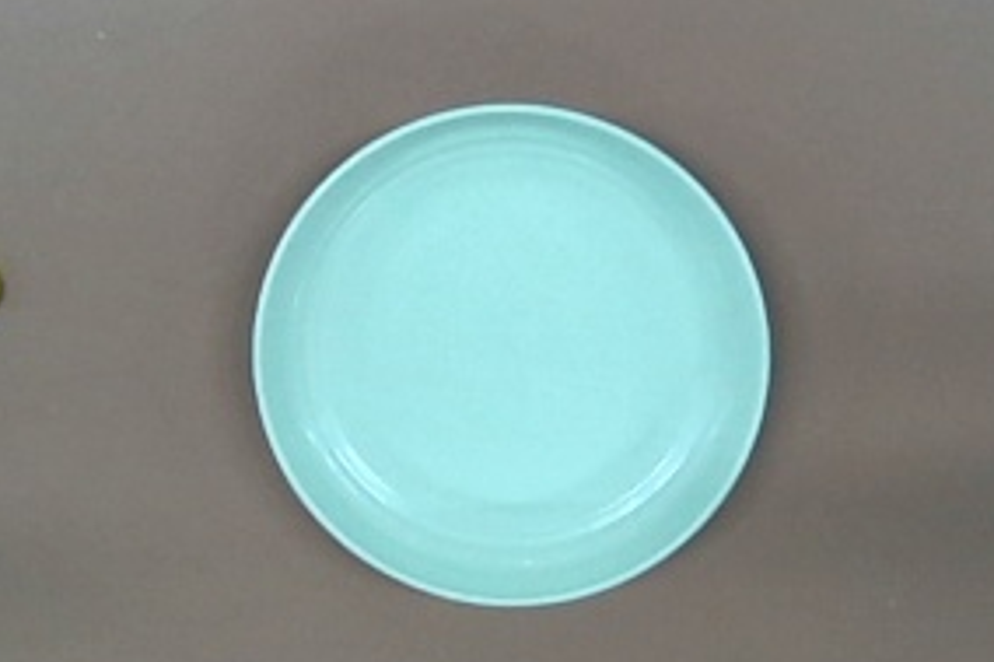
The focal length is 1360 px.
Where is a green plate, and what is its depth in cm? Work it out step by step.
Pixel: (512, 355)
Edges: (253, 357), (771, 357)
Apparent size = 771 - 253 = 518 px
Actual size ≈ 20.0 cm
Depth = focal length × actual size / apparent size = 1360 × 20.0 / 518 = 52.5 cm
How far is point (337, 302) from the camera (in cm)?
53.9
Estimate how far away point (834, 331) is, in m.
0.54
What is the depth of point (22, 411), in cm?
56.0
